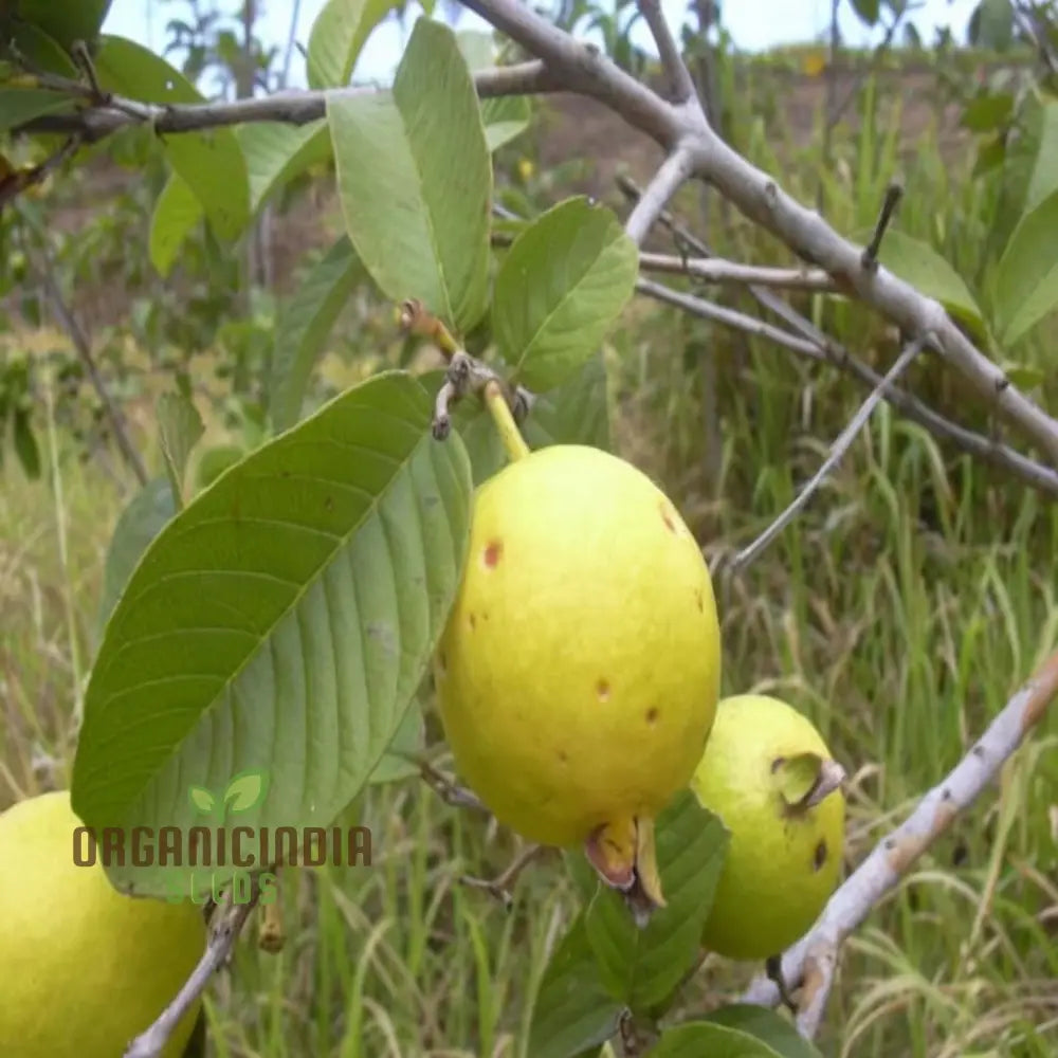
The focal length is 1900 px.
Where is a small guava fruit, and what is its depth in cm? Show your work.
Position in the image: (580, 657)
Endpoints: (570, 448), (605, 879)
Apparent size = √((605 - 570)² + (879 - 448)²) = 432 px
True size ≈ 7.1 cm
Distance from the camera = focal length · true size / apparent size = 1900 · 7.1 / 432 = 31.2 cm
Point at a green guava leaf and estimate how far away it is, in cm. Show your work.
Position in the image: (279, 625)
Endpoints: (106, 867), (432, 409)
Apparent size = √((432 - 106)² + (867 - 409)²) = 562 px
True size ≈ 9.5 cm
Distance from the camera = focal length · true size / apparent size = 1900 · 9.5 / 562 = 32.1 cm
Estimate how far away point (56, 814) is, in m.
0.384
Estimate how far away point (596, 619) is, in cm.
30.8
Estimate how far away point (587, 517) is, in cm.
31.5
